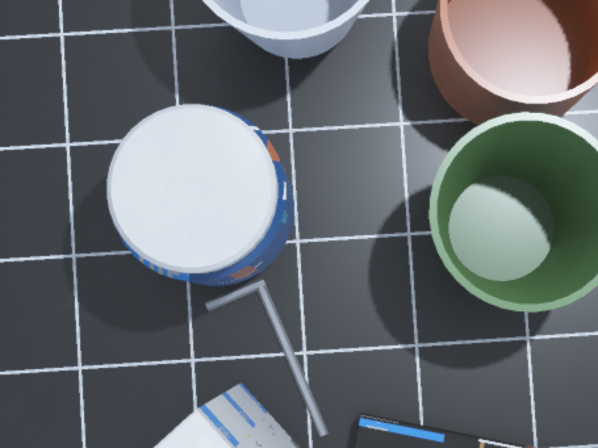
est. distance the jar located at (x=200, y=195) to the cup located at (x=529, y=212) (centimetres): 17.2
camera range to the cup located at (x=529, y=212) (centimetres): 59.5
the spot at (x=539, y=189) observed depth (centimetres): 59.2
the spot at (x=209, y=112) to the spot at (x=253, y=130) straight line (centimetres): 1.8
sensor-to-spot at (x=572, y=206) distance (centimetres): 56.2
the jar located at (x=200, y=195) depth value (centimetres): 50.5
